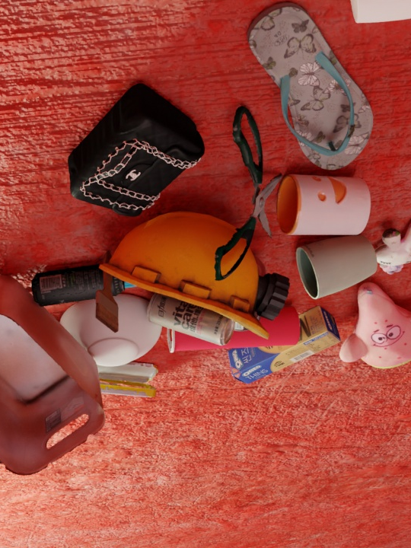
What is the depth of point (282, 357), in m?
1.253
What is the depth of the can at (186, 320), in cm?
112.1
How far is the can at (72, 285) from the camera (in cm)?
106.7
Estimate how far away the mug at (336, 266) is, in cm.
108.9
